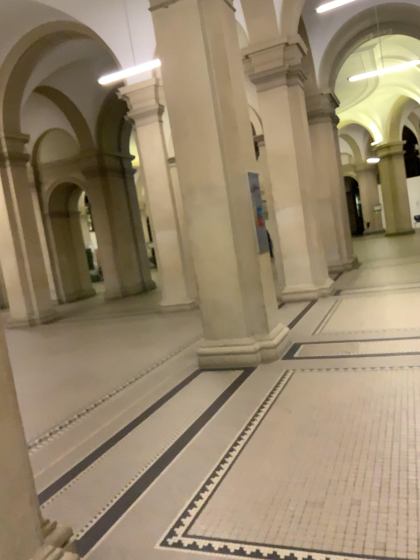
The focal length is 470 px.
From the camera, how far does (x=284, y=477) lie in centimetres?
270

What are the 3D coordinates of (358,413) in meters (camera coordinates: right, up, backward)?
(1.08, -1.01, -3.40)

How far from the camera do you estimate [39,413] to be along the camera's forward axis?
4.52 metres

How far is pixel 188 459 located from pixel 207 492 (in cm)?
46

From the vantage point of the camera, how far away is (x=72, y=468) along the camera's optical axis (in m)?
3.20

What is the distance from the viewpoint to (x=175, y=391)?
463 centimetres

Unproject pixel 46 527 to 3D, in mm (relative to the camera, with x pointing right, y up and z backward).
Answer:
(-731, -1135, -2105)

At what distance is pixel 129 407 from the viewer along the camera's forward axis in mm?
4414

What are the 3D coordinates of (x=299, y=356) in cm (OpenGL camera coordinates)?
(96, -88, -498)

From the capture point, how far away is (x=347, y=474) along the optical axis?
2621mm

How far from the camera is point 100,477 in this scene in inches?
120

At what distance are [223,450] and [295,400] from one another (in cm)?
93

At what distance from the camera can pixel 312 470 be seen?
2.73 meters

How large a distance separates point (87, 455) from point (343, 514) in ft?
6.27

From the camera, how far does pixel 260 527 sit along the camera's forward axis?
7.44ft
